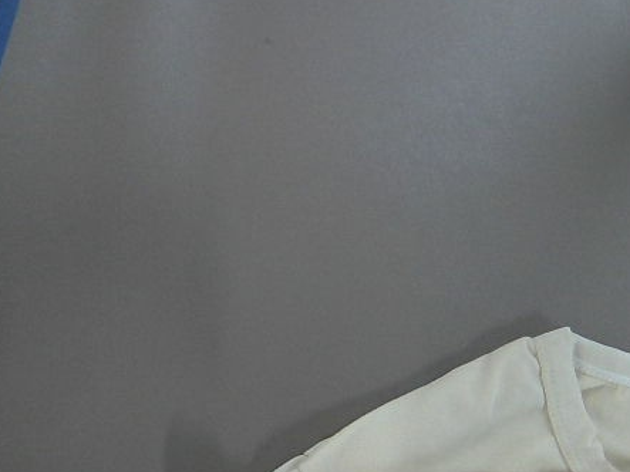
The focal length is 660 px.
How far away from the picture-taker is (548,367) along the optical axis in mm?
294

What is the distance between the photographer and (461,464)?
0.279 m

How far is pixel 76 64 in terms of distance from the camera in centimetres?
29.5

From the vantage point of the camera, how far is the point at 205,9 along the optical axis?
0.319m

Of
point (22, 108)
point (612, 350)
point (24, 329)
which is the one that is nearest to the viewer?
point (24, 329)

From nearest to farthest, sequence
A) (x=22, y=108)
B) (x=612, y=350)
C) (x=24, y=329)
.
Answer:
(x=24, y=329) → (x=22, y=108) → (x=612, y=350)

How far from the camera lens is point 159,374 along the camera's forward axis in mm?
263

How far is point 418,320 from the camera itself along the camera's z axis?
296mm

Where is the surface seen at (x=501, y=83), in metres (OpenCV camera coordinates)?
(0.095, -0.078, 0.345)

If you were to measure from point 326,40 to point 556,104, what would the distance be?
0.124m

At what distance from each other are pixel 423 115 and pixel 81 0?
17.0 centimetres

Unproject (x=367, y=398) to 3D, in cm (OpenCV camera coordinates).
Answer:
(2.2, 6.9, 28.1)

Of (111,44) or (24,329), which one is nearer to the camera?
(24,329)

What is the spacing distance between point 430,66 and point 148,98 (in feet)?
0.462

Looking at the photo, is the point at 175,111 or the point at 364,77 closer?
the point at 175,111

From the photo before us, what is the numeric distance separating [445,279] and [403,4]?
0.477ft

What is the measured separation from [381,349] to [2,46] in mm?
214

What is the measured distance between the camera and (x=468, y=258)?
31.1cm

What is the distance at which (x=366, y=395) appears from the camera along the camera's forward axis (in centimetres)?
28.1

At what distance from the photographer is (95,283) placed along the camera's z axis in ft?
0.879

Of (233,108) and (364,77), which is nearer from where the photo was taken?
(233,108)

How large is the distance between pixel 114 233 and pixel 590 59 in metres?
0.265

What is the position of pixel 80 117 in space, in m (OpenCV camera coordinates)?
(-0.103, -0.052, 0.288)
